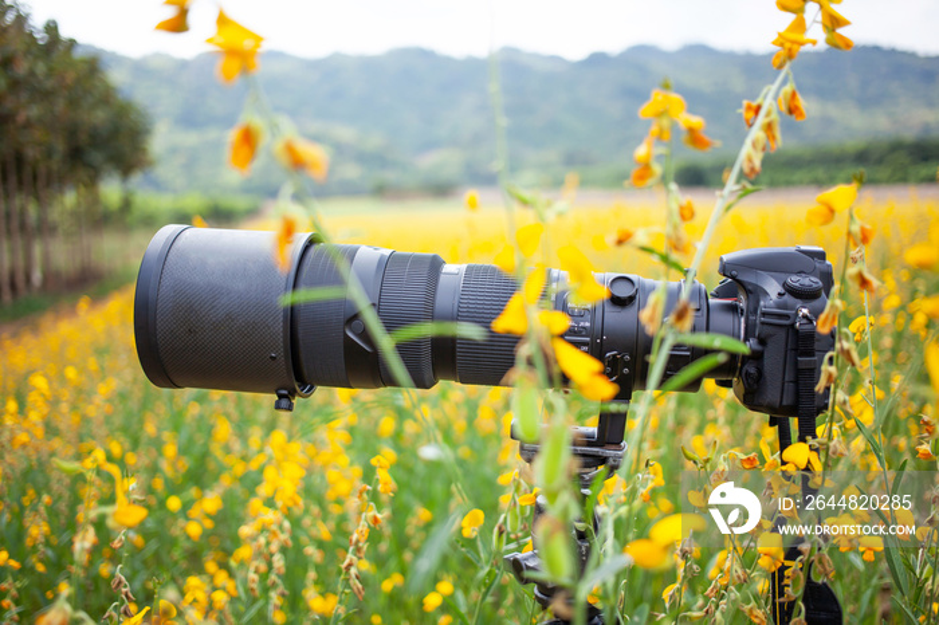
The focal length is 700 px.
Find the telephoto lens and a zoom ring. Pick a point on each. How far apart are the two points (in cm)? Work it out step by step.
Telephoto lens: at (333, 344), depth ≈ 55.1 cm
Zoom ring: at (409, 311), depth ≈ 54.7 cm
Offset across the image ≈ 6.5 cm
Depth offset = 55.1 - 54.7 = 0.4 cm
Straight-line distance = sqrt(offset across the image^2 + depth offset^2) = sqrt(6.5^2 + 0.4^2) = 6.5 cm
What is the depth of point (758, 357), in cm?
51.7
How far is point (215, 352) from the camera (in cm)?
54.8
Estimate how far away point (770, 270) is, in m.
0.527
